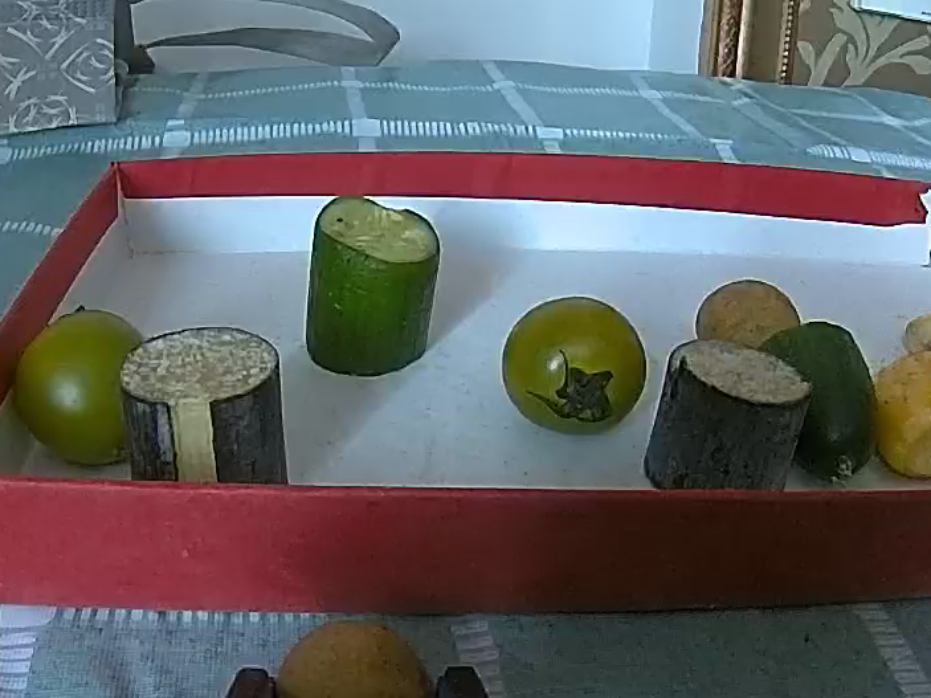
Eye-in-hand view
The green tomato at [574, 356] has a width of 3.4cm.
Relative to the camera, the green tomato at [574, 356] sits at a depth of 22.4cm.
Seen from the camera, the red tray at [15, 535] lies at a depth of 18.1cm.
